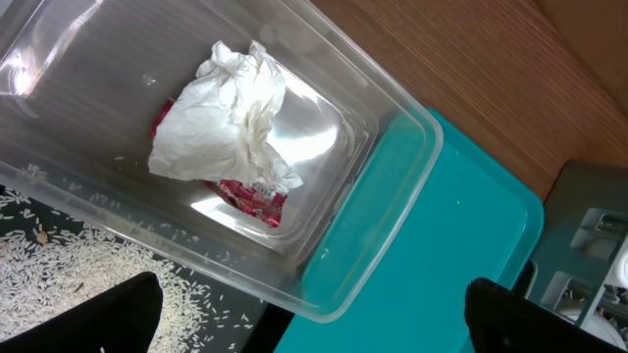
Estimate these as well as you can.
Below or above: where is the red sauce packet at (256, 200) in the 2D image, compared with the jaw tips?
above

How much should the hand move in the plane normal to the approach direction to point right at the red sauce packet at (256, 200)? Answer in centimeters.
left: 5.1, down: 6.7

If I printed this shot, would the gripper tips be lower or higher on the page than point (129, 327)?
higher

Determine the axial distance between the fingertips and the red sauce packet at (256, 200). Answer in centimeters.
16.7

